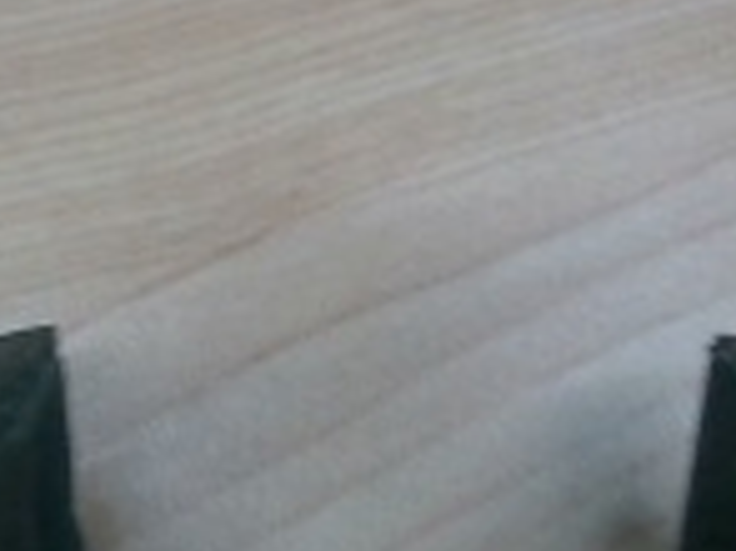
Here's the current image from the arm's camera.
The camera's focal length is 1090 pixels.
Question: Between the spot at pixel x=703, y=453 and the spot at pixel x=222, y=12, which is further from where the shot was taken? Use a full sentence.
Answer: Comparing the spot at pixel x=703, y=453 and the spot at pixel x=222, y=12, the more distant object is the spot at pixel x=222, y=12.

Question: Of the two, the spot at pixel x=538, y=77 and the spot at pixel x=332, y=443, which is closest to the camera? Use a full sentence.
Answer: In this photo, of the spot at pixel x=538, y=77 and the spot at pixel x=332, y=443, the one closer to the camera is the spot at pixel x=332, y=443.

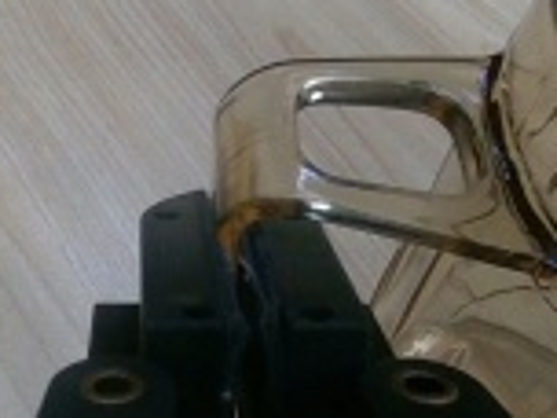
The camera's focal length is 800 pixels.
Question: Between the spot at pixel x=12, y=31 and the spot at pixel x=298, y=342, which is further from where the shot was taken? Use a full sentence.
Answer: Comparing the spot at pixel x=12, y=31 and the spot at pixel x=298, y=342, the more distant object is the spot at pixel x=12, y=31.

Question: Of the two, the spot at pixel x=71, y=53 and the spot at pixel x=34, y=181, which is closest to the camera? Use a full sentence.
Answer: In this photo, of the spot at pixel x=71, y=53 and the spot at pixel x=34, y=181, the one closer to the camera is the spot at pixel x=34, y=181.

